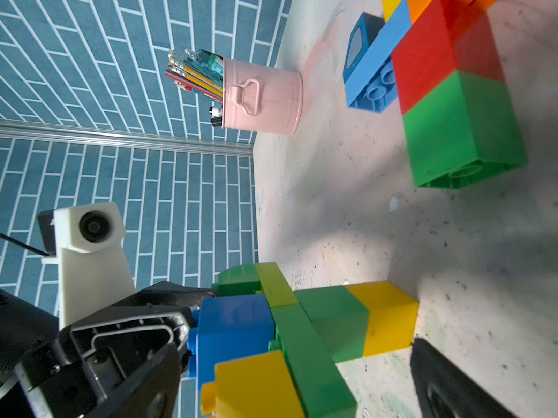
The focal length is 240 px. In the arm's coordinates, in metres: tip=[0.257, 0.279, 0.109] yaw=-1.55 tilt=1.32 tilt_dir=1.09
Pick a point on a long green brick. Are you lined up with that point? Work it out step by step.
Long green brick: at (324, 392)
Going straight down, the gripper lands at: (475, 323)
Offset right in the picture ≈ 0.012 m (measured in the arm's xy plane; from this camera angle, the point appears left of the landing spot)
Offset up in the picture ≈ -0.010 m
Picture right, in the arm's axes = (cos(yaw), sin(yaw)) = (cos(-1.55), sin(-1.55)) = (0.021, -1.000)
Picture up, in the arm's axes = (-sin(yaw), cos(yaw)) = (1.000, 0.021)
Move = offset right * picture right + offset up * picture up = 0.012 * (0.021, -1.000) + (-0.010) * (1.000, 0.021) = (-0.010, -0.012) m
Target = tip + move = (0.257, 0.279) + (-0.010, -0.012) = (0.247, 0.267) m
Length of the move = sqrt((-0.010)^2 + (-0.012)^2) = 0.016 m
Lined up (within 0.02 m)? 0.016 < 0.02, so yes
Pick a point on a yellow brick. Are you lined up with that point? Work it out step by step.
Yellow brick: at (393, 308)
Going straight down, the gripper lands at: (475, 323)
Offset right in the picture ≈ -0.032 m
Offset up in the picture ≈ -0.001 m
Picture right, in the arm's axes = (cos(yaw), sin(yaw)) = (cos(-1.55), sin(-1.55)) = (0.021, -1.000)
Picture up, in the arm's axes = (-sin(yaw), cos(yaw)) = (1.000, 0.021)
Move = offset right * picture right + offset up * picture up = -0.032 * (0.021, -1.000) + (-0.001) * (1.000, 0.021) = (-0.002, 0.032) m
Target = tip + move = (0.257, 0.279) + (-0.002, 0.032) = (0.255, 0.311) m
Length of the move = sqrt((-0.002)^2 + 0.032^2) = 0.032 m
Lined up (within 0.02 m)? 0.032 >= 0.02, so no
